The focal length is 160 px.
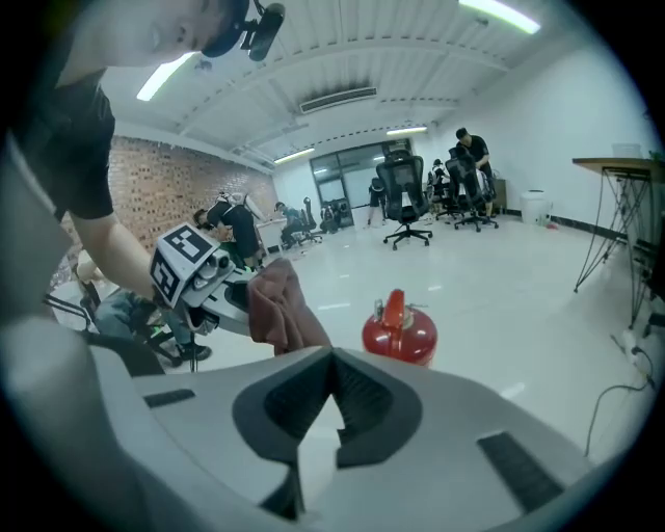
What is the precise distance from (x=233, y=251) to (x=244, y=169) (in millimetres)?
2751

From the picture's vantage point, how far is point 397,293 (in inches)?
8.80

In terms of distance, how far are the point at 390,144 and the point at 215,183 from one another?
16.830 ft

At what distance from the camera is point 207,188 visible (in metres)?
2.217

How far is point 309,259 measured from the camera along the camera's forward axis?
2380 millimetres

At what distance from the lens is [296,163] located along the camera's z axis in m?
4.642

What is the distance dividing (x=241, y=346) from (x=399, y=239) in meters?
1.890

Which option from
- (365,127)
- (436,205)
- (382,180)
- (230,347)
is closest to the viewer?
(230,347)

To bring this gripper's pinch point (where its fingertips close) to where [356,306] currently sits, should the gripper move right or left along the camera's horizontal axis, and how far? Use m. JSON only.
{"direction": "right", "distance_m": 0.168}

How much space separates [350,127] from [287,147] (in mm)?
1905

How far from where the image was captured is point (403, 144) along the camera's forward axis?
414.5cm

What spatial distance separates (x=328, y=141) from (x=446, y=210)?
154.42 inches

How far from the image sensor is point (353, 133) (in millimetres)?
3936

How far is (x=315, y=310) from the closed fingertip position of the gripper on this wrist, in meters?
0.979

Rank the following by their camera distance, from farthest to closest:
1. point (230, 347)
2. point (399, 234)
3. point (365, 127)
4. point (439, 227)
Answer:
point (365, 127) → point (439, 227) → point (399, 234) → point (230, 347)

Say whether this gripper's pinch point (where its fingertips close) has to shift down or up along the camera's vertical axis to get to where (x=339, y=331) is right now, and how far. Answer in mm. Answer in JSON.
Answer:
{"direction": "down", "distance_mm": 310}

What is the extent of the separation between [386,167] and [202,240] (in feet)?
5.970

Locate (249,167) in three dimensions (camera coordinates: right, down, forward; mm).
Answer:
(-2214, -2601, 3587)

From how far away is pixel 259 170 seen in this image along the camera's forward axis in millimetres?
4049

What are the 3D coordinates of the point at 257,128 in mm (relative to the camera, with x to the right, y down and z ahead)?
(-1574, -2867, 2517)

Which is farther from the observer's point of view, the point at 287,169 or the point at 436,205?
the point at 287,169

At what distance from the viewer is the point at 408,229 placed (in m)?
1.873

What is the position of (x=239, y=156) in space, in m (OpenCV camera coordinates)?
(-2.293, -2.675, 3.127)

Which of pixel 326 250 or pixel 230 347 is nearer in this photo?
pixel 230 347

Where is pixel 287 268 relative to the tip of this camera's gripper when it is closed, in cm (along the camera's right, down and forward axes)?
(-5.7, -4.6, 11.4)

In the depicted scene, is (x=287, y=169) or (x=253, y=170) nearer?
(x=253, y=170)

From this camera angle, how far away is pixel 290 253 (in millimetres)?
3289
